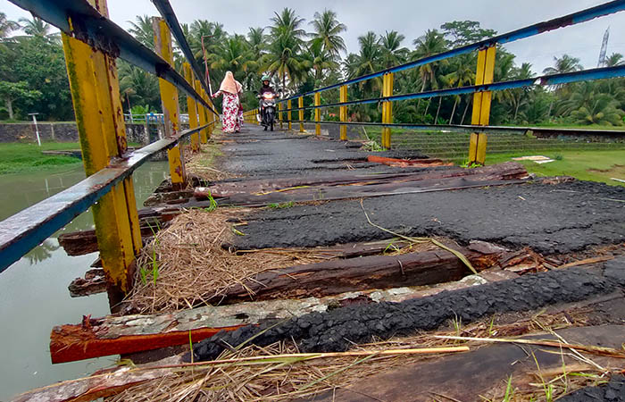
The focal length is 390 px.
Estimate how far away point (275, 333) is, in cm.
123.9
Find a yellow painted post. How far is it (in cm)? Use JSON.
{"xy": [170, 104], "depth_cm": 258.5}
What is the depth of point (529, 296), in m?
1.351
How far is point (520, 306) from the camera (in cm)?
132.3
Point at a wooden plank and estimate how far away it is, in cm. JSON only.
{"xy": [214, 320], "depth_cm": 132.5}
